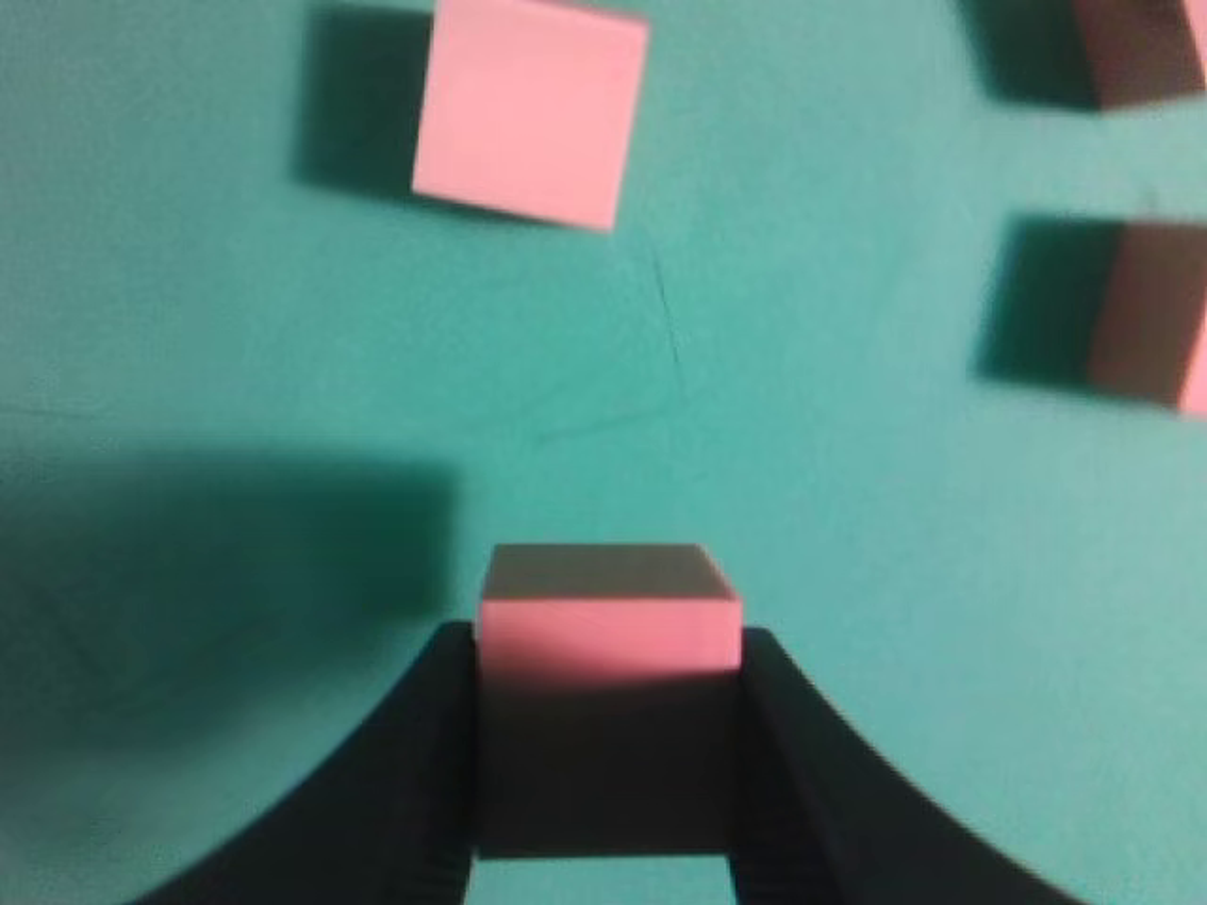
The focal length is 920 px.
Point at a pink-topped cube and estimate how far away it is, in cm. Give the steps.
Location: (1151, 340)
Endpoints: (1148, 225), (1148, 398)
Span in the image = 398 - 225 = 173 px
Real span ~ 3.1 cm
Depth = focal length * real span / span in the image = 920 * 3.1 / 173 = 16.5 cm
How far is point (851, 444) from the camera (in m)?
0.18
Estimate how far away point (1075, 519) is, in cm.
18.2
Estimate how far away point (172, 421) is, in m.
0.17
